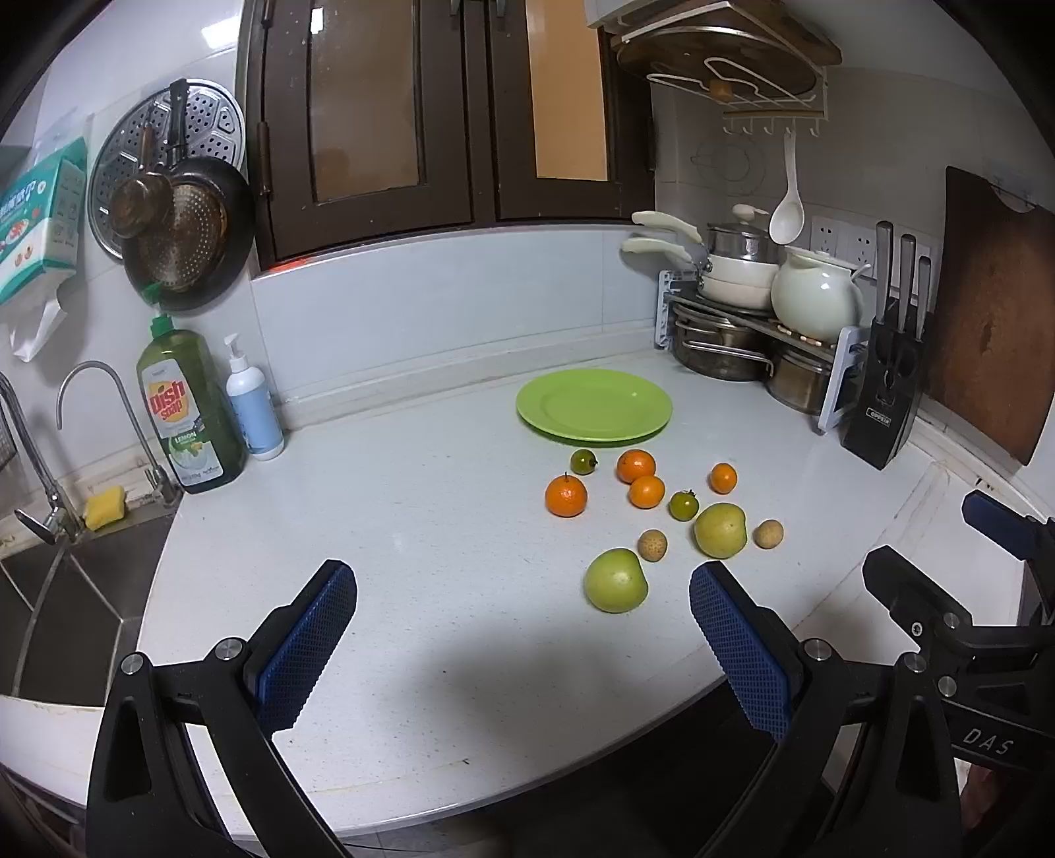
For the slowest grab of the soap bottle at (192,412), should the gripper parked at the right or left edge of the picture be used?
right

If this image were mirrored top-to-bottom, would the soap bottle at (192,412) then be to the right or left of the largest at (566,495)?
left

